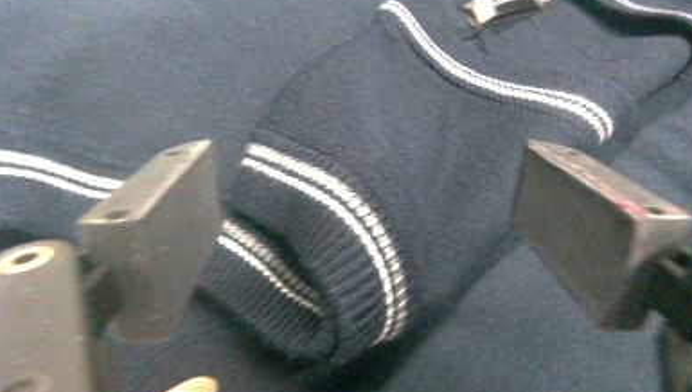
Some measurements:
[INFO] depth gap point x=462, y=29 vs point x=638, y=198: 5 inches
[INFO] the small metal label near x=505, y=0 camera distance: 9 inches
[INFO] viewer distance to point x=277, y=285: 5 inches
[INFO] point x=637, y=27 observed depth: 9 inches
[INFO] point x=128, y=47 observed depth: 6 inches
